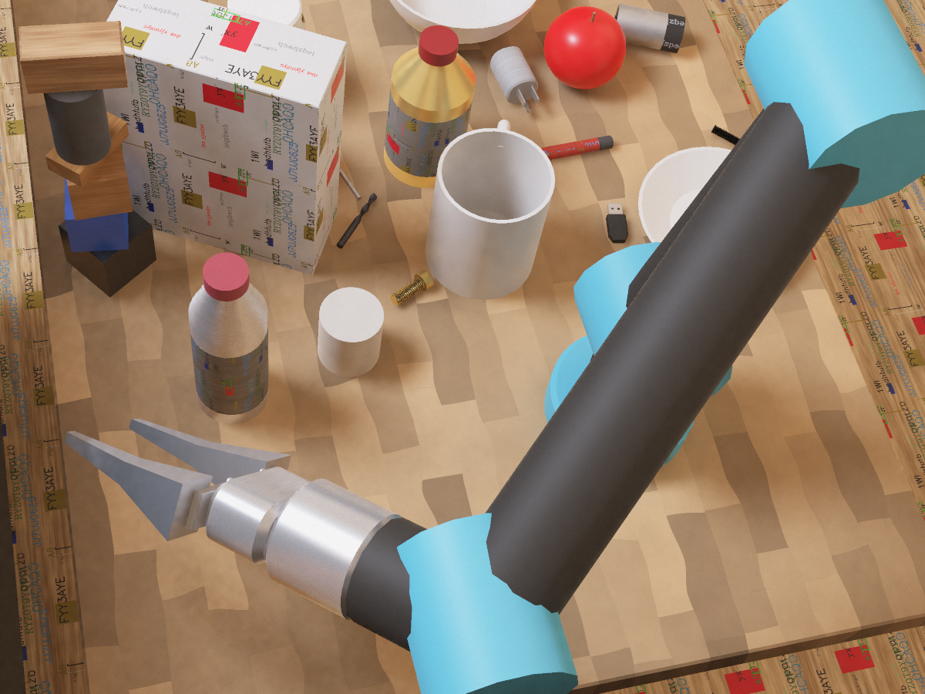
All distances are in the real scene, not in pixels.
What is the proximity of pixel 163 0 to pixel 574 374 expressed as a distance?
0.402m

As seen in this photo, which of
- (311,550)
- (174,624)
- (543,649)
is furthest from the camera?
(174,624)

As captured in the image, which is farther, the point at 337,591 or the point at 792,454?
the point at 792,454

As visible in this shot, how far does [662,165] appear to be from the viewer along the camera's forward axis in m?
1.197

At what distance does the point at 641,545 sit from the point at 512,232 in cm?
25.1

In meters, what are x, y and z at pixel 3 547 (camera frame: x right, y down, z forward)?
(-0.535, 0.234, 1.647)

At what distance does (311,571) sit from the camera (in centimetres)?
80.2

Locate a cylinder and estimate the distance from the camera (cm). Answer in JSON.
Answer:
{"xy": [350, 331], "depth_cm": 104.3}

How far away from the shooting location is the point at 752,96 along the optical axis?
2.252 m

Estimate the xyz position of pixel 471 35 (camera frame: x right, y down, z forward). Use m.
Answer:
(0.008, -0.268, 1.216)

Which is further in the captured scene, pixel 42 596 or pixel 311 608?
pixel 42 596

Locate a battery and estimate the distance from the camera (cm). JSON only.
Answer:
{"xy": [650, 28], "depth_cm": 126.6}

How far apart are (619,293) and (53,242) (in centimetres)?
45.9

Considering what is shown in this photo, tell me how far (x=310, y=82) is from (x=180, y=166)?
5.73 inches

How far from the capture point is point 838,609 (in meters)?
1.032

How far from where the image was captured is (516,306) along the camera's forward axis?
1134 mm

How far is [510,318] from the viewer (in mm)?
1128

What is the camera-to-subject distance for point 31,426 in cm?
182.4

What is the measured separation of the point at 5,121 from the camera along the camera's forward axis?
2064mm
